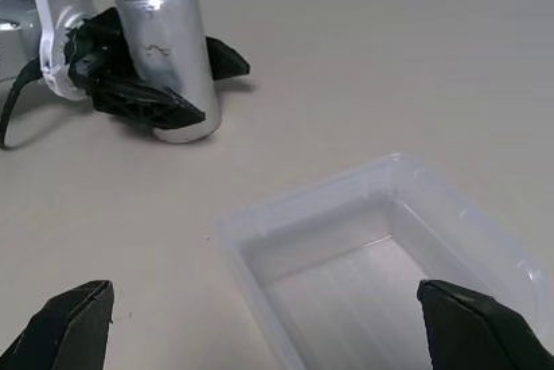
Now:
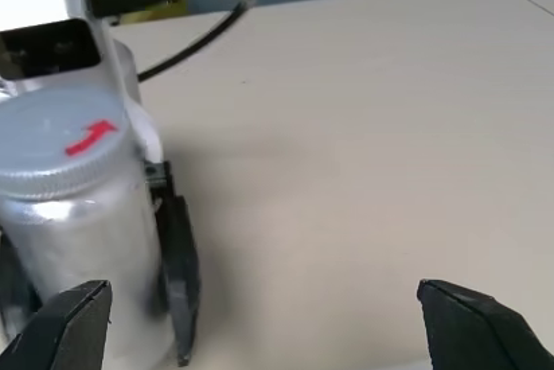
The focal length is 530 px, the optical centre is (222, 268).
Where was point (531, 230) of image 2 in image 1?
[468, 91]
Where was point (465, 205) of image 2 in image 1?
[407, 85]
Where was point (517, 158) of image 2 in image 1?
[442, 44]
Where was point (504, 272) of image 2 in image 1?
[454, 124]
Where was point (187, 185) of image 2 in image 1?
hidden
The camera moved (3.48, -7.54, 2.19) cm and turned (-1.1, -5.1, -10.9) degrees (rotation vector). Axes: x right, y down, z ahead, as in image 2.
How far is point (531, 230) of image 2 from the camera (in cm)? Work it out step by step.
Match in image 1: (468, 91)
Lens distortion: small
With the camera's turn undone = (468, 91) rotated by (1.1, 5.1, 10.9) degrees = (562, 128)
Shift in y = 128 - 230 = -102 px
Pixels from centre = 128 - 268 = -140 px
Depth = (focal length · move down - pixels from centre · move ahead) / shift = (530 · (-7.54) - (-140) · 2.19) / (-102) = (-3996.2 - (-306.6)) / (-102) = -3689.6 / (-102) = 36.2 cm
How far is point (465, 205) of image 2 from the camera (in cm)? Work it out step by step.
Match in image 1: (407, 85)
Lens distortion: small
With the camera's turn undone = (407, 85) rotated by (1.1, 5.1, 10.9) degrees = (497, 111)
Shift in y = 111 - 205 = -94 px
Pixels from centre = 111 - 268 = -157 px
Depth = (focal length · move down - pixels from centre · move ahead) / shift = (530 · (-7.54) - (-157) · 2.19) / (-94) = (-3996.2 - (-343.83)) / (-94) = -3652.37 / (-94) = 38.9 cm
